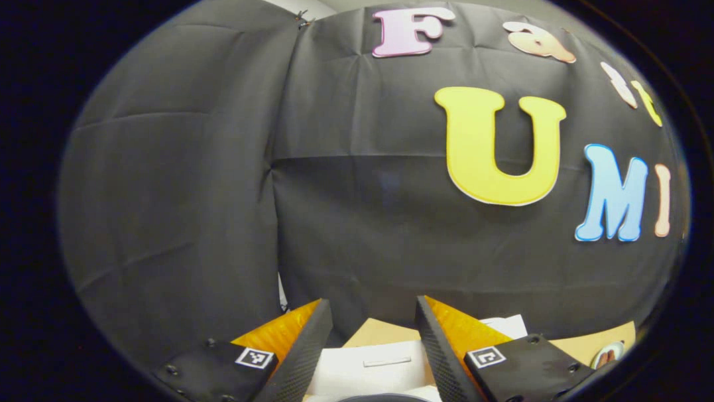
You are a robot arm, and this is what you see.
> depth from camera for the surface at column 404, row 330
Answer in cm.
54.1 cm.
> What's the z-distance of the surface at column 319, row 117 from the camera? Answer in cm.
66.1 cm.
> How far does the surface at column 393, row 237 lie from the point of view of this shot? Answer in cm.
56.7 cm.
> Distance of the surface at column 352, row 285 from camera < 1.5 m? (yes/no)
Yes.
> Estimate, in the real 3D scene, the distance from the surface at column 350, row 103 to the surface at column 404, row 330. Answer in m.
0.833 m.
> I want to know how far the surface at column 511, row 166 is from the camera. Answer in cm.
41.7 cm.
